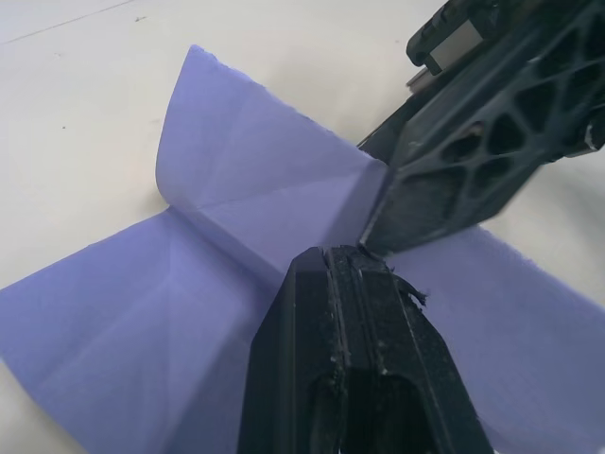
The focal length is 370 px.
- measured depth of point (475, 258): 89 mm
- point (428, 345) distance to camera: 61 mm
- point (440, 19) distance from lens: 108 mm
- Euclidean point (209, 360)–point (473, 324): 69 mm
